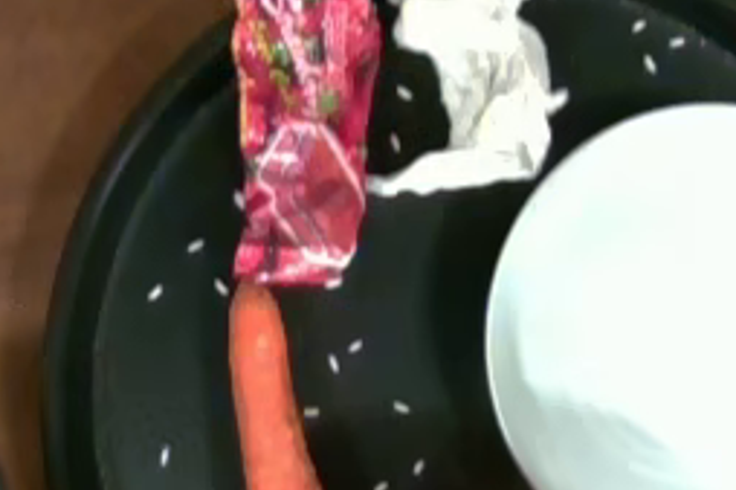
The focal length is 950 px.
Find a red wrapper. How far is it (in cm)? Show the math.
Location: (308, 30)
Edges: (241, 123), (366, 123)
Apparent size = 366 - 241 = 125 px
Real size ≈ 4.8 cm
Distance from the camera = focal length · real size / apparent size = 950 · 4.8 / 125 = 36.5 cm
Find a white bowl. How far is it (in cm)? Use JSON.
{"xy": [720, 340], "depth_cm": 38.2}
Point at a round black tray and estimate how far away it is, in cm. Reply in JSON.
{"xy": [140, 398], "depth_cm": 36.1}
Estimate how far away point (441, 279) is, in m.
0.374
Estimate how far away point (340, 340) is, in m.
0.370
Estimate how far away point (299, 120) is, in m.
0.360
